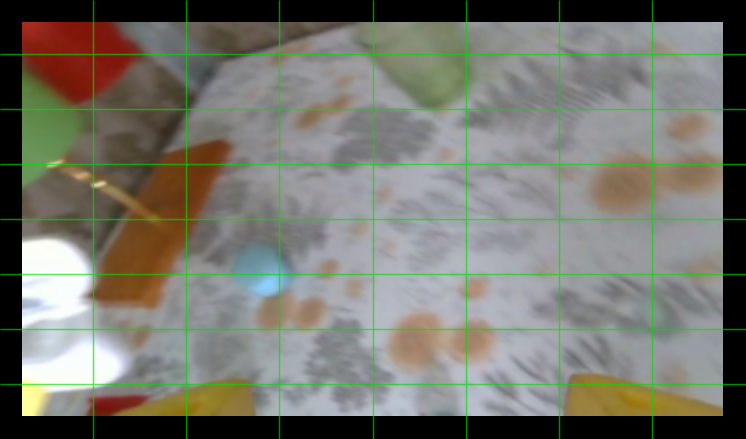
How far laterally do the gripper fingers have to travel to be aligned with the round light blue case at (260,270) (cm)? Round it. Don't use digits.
Left by twelve centimetres
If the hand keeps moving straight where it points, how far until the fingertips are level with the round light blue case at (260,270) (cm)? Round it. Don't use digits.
Thirty-two centimetres
